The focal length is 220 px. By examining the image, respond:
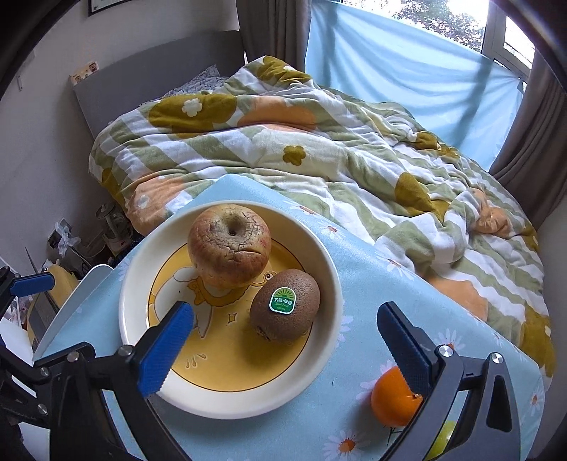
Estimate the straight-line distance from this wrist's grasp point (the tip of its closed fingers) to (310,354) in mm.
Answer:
58

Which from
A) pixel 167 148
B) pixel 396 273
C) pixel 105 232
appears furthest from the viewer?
pixel 105 232

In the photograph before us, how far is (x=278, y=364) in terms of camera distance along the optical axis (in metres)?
0.159

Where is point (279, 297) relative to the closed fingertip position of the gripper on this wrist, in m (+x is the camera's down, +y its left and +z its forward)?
(0.004, 0.004, 0.027)

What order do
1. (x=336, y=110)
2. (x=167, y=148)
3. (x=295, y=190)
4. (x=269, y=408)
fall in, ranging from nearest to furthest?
(x=269, y=408)
(x=295, y=190)
(x=167, y=148)
(x=336, y=110)

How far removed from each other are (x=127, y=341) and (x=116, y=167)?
75.7 centimetres

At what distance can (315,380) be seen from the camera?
15.8 centimetres

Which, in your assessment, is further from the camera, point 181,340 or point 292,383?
point 292,383

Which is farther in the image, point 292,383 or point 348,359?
point 348,359

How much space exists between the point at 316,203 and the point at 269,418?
404 mm

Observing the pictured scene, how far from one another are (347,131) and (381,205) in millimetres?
322

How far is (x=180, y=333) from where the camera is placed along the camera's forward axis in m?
0.093

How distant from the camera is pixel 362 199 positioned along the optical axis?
528 millimetres

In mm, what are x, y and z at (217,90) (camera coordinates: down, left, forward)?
(-647, 284, 734)

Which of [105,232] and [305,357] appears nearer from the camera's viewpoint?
[305,357]

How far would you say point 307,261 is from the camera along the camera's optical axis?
0.198 m

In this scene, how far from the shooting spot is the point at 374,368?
16.1 centimetres

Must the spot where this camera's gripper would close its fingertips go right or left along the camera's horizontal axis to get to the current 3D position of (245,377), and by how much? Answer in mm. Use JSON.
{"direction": "left", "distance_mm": 32}

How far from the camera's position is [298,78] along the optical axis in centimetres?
68.5

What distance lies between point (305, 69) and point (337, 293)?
1.425m

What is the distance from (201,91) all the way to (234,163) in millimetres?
528

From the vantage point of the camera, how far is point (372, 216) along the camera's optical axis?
49.3 centimetres

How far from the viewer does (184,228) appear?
0.215 meters

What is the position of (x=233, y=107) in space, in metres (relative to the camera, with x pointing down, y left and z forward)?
(-0.461, 0.172, 0.629)

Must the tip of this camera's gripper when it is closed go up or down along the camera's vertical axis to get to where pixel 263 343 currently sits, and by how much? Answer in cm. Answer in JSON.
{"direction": "down", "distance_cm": 4.9}

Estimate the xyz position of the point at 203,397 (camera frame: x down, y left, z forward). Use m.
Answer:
(0.121, 0.062, 0.130)

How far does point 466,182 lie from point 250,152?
78.0 cm
